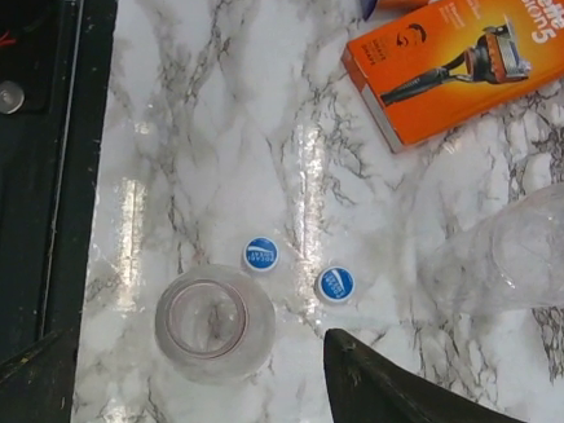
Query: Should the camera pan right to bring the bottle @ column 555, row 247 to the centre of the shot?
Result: yes
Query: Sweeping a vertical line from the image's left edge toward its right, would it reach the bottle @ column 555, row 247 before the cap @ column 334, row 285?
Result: no
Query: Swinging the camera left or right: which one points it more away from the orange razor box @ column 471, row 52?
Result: left
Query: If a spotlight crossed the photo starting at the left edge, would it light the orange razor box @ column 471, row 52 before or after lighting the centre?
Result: after
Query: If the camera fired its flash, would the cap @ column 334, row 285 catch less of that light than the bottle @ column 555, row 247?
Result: yes
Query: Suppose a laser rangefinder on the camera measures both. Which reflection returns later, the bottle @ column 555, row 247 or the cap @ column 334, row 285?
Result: the cap
